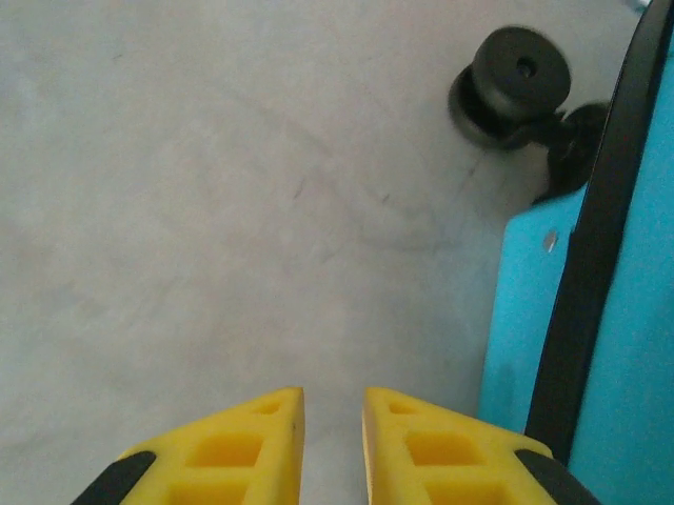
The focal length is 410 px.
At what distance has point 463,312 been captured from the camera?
25.4cm

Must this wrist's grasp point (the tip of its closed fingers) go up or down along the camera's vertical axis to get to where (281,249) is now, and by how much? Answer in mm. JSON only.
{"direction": "up", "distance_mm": 37}

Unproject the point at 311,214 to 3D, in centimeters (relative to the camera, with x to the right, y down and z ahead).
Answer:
(-1.1, -2.3, 23.9)

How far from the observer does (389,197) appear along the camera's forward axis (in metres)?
0.251

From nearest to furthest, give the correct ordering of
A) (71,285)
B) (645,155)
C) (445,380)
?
(645,155), (71,285), (445,380)

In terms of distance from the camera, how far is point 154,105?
0.226 metres

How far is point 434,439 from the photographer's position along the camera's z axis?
70mm

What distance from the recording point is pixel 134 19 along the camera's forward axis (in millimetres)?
228

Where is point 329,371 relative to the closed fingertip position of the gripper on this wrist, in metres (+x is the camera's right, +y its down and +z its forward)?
(-0.002, 0.031, 0.139)

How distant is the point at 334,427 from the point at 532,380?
0.107 m

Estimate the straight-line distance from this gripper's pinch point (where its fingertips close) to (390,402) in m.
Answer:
0.017

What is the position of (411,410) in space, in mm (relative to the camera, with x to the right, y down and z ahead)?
(15, 30, 78)

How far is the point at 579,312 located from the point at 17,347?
249 millimetres

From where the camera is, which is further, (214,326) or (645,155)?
(214,326)

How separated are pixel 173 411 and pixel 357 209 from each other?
0.489 feet

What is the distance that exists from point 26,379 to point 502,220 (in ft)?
0.922

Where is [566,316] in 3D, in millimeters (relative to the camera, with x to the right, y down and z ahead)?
(87, 23, 152)

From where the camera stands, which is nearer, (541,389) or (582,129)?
(541,389)

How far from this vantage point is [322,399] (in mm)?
230

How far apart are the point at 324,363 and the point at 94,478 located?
127 millimetres

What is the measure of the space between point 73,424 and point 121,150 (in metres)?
0.141

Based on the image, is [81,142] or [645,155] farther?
[81,142]

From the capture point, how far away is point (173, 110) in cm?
22.8

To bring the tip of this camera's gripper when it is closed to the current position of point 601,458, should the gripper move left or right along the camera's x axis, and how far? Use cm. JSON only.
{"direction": "right", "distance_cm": 8.4}

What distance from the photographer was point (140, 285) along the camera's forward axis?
8.46 inches

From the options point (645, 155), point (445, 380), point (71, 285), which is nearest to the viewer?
point (645, 155)

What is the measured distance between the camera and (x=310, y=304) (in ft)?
0.767
